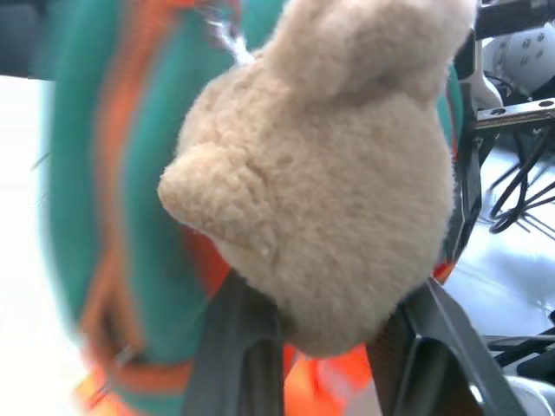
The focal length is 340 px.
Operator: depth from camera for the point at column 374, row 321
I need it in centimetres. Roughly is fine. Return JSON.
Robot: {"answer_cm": 6}
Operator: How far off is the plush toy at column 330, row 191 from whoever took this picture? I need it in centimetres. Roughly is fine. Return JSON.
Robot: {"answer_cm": 6}
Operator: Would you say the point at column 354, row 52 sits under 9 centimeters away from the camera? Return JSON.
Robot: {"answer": true}
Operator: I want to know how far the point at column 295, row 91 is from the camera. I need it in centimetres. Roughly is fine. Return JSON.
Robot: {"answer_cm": 6}
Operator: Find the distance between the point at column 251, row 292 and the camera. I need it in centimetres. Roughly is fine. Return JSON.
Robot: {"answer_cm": 6}
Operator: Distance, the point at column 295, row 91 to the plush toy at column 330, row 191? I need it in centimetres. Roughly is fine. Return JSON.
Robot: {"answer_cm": 2}
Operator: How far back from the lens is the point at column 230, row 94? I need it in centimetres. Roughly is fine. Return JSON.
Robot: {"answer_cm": 6}
